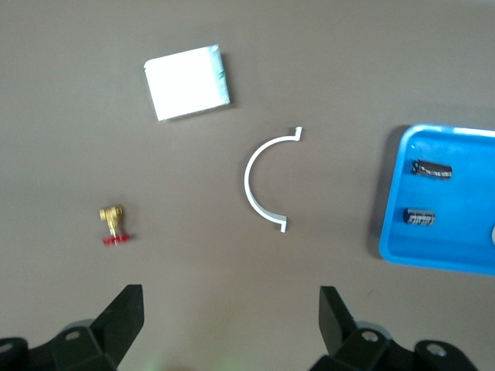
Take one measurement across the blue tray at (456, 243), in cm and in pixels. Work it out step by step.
Real span ≈ 26.2 cm
Edges: (436, 267), (451, 127)
Span in the image = sqrt((451 - 436)^2 + (267 - 127)^2) = 141 px
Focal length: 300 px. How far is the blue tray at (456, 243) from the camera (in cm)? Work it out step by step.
Depth = focal length * real span / span in the image = 300 * 26.2 / 141 = 55.7 cm
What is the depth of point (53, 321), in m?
0.659
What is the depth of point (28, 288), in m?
0.647
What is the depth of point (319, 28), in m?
0.527
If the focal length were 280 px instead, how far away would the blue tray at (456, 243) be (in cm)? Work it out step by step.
Depth = focal length * real span / span in the image = 280 * 26.2 / 141 = 52.0 cm
